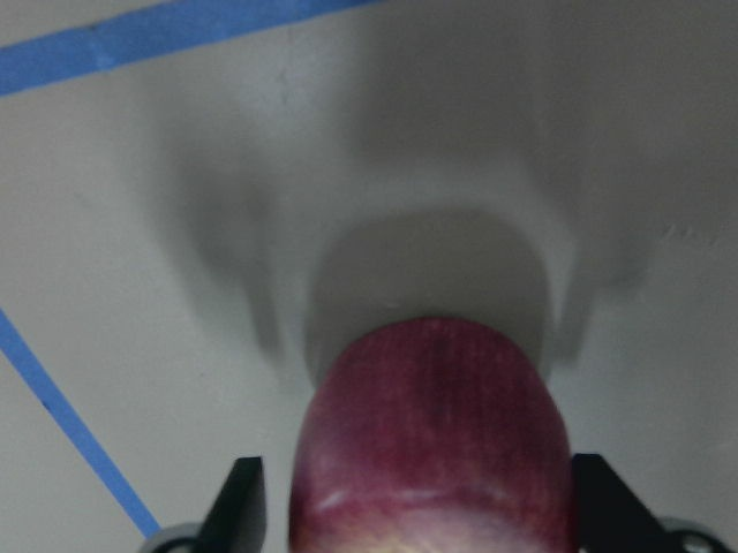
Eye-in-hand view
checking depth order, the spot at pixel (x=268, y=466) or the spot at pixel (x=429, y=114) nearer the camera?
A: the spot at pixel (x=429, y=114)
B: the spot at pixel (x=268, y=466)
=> A
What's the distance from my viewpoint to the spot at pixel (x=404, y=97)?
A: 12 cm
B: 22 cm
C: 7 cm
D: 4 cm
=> A
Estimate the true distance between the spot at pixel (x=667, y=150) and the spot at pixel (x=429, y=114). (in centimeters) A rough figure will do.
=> 6 cm.
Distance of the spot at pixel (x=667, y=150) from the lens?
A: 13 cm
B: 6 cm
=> A
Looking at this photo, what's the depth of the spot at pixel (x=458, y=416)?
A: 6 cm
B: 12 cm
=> B
